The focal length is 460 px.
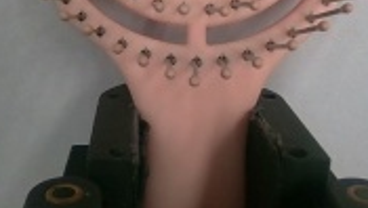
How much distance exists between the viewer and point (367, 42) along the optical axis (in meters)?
0.11

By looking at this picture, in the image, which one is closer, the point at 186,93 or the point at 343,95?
the point at 186,93

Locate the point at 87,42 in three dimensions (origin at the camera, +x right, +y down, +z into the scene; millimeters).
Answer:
(-23, -14, 105)

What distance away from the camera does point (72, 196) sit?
0.224 feet

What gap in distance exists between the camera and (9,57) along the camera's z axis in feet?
0.34

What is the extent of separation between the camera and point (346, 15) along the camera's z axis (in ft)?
0.35

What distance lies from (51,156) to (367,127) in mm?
76

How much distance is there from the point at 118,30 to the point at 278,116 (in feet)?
0.10

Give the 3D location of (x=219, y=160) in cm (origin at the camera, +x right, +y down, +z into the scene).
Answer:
(0.6, 1.0, 8.0)

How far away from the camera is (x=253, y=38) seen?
0.251 ft

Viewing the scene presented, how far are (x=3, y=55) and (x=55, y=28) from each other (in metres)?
0.01

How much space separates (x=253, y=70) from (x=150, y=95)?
1.8cm

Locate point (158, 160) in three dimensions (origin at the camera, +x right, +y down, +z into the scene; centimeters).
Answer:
(-0.5, 1.0, 7.9)

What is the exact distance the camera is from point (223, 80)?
0.254 ft

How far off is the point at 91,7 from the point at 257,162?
0.126 feet

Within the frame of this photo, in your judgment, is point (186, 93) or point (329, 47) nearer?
point (186, 93)

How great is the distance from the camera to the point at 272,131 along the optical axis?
0.08 m

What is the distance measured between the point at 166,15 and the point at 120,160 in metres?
0.03

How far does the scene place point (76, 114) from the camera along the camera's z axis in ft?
0.35

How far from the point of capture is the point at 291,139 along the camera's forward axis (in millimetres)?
75
